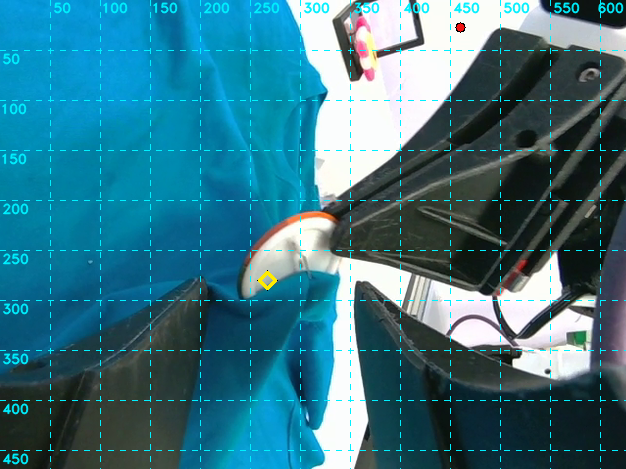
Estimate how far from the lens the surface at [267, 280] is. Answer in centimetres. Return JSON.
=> {"result_cm": 14.3}
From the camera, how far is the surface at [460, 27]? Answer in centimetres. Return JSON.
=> {"result_cm": 59.8}
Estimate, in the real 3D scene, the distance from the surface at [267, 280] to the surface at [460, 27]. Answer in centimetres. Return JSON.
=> {"result_cm": 58.9}
